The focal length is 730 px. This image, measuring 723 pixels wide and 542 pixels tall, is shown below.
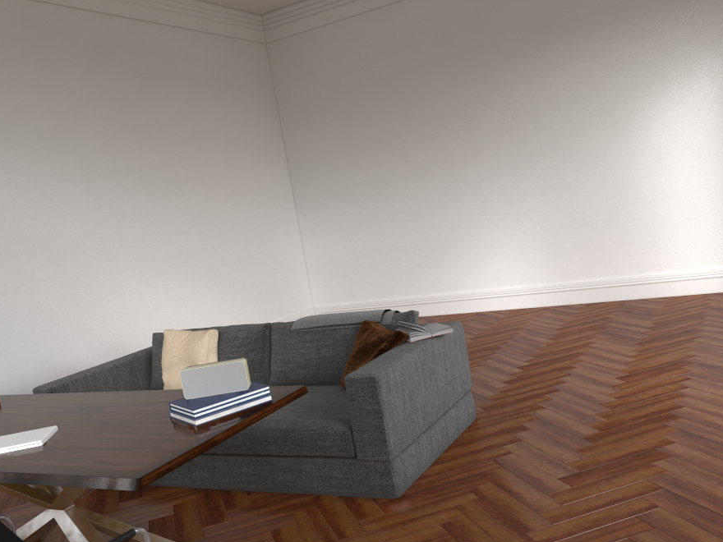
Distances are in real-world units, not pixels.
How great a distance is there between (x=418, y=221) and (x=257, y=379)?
422 cm

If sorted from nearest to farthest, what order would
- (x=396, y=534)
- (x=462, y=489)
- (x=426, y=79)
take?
(x=396, y=534), (x=462, y=489), (x=426, y=79)

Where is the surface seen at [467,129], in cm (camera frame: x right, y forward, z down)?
(119, 827, -159)

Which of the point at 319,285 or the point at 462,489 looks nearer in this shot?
the point at 462,489

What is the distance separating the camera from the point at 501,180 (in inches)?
322

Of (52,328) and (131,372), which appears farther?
(52,328)

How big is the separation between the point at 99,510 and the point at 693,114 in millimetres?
6346

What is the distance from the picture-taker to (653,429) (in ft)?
13.0

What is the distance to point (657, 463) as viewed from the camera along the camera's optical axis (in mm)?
3524

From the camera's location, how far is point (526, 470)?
12.1 ft

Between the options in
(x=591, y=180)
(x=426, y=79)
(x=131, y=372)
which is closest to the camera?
(x=131, y=372)

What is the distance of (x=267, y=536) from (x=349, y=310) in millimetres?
5955

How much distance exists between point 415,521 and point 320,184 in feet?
21.0

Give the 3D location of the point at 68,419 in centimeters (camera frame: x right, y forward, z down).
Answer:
(-133, 327, 67)

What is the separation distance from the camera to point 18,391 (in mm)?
5752

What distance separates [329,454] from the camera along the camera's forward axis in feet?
12.4

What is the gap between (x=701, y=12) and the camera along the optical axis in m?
7.02

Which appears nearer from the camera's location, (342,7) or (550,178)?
(550,178)

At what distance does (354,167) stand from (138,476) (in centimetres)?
701

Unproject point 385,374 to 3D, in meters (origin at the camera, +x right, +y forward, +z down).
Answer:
(0.12, 3.65, 0.52)

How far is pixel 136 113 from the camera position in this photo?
7.22m

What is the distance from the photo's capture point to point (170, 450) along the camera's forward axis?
8.29ft

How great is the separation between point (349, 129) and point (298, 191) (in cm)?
108
